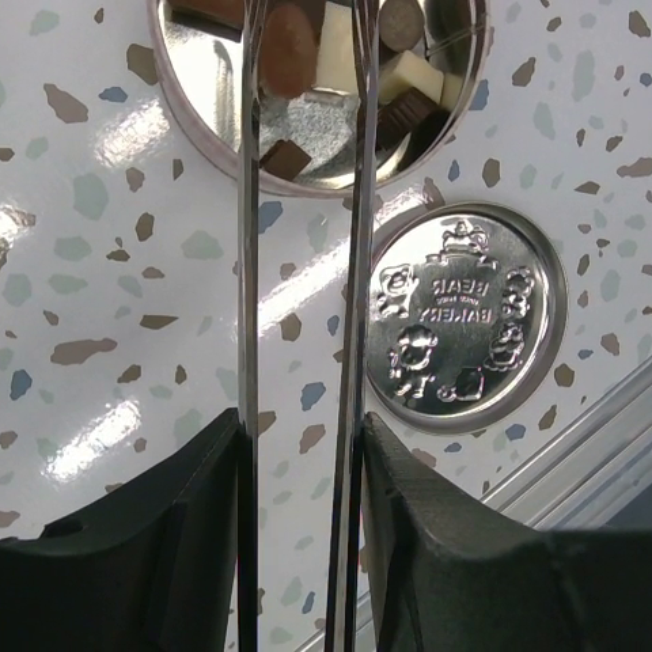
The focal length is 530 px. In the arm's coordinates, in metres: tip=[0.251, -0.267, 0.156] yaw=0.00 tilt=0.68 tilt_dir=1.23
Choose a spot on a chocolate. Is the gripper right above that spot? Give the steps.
Chocolate: pixel (284, 159)
Going straight down, the gripper lands at: (242, 323)
Error right in the image ≈ 0.017 m
Error up in the image ≈ 0.081 m
Image right, in the arm's axes = (cos(yaw), sin(yaw)) = (cos(0.00), sin(0.00)) = (1.000, 0.000)
Image up, in the arm's axes = (-sin(yaw), cos(yaw)) = (0.000, 1.000)
Move = error right × image right + error up × image up = 0.017 × (1.000, 0.000) + 0.081 × (0.000, 1.000) = (0.017, 0.081) m
Target = tip + move = (0.251, -0.267) + (0.017, 0.081) = (0.268, -0.186) m
Length of the move = √(0.017² + 0.081²) = 0.083 m
Lined up (within 0.02 m)? 0.083 ≥ 0.02, so no
